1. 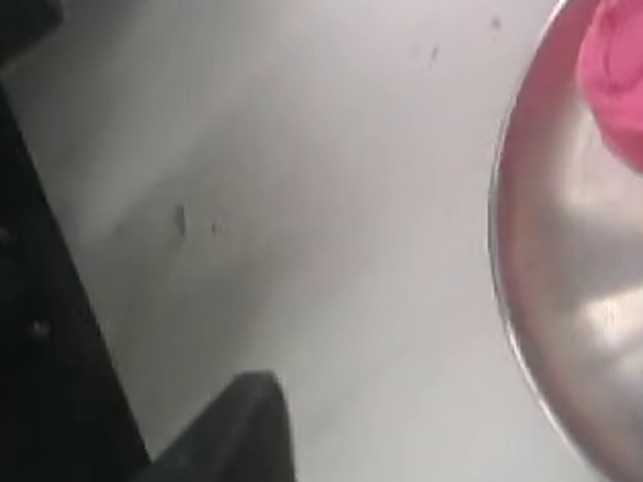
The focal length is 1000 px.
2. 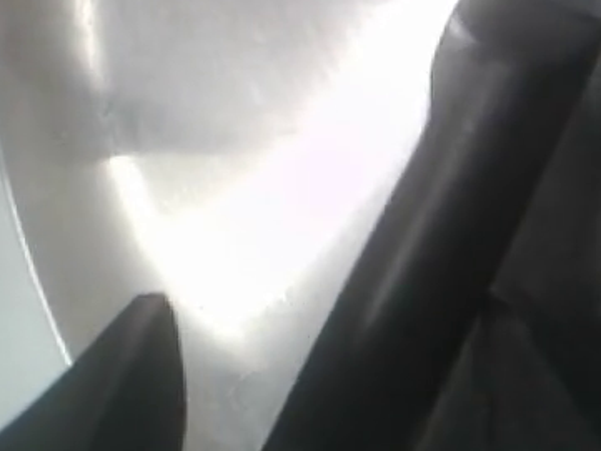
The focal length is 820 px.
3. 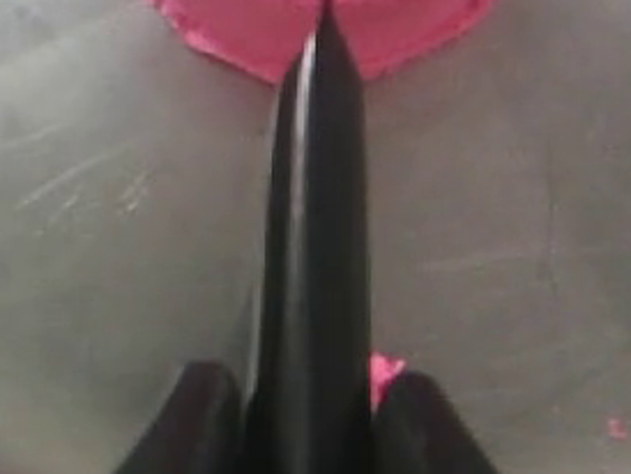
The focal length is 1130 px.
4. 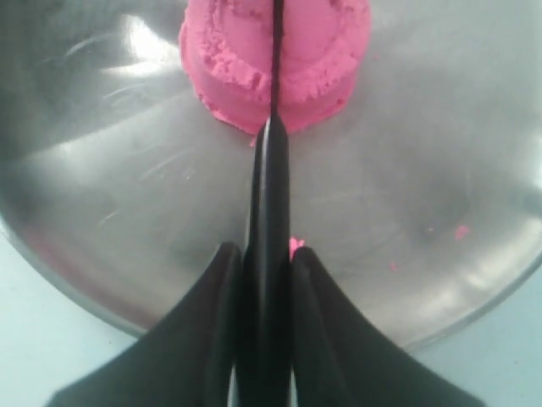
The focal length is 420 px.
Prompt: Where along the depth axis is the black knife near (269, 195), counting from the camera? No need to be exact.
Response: 13cm

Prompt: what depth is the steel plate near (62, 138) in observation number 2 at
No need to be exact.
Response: 20cm

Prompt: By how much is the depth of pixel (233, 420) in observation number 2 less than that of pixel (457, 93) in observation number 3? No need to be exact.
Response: 4cm

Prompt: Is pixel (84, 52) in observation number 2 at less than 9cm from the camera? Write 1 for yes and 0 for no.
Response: 0

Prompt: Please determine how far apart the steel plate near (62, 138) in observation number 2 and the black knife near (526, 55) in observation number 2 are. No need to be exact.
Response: 12cm

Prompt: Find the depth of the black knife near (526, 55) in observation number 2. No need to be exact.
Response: 11cm

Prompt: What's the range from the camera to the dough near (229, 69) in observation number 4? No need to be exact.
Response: 14cm

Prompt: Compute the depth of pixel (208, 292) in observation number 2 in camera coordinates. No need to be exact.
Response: 17cm

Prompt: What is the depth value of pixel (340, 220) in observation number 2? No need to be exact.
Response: 15cm

